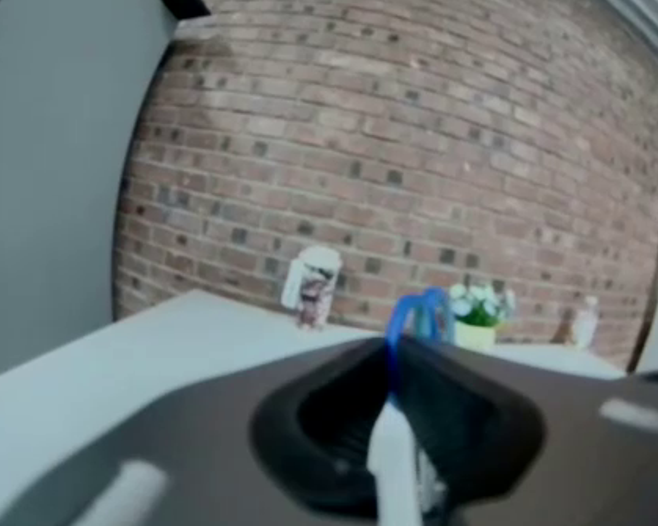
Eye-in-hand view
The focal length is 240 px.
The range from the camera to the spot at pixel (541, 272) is 53cm.
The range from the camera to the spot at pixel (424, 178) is 53cm.
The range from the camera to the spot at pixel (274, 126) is 55cm.
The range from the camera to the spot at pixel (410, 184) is 54cm.
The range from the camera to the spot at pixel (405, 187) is 54cm.
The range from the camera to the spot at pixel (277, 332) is 53cm.
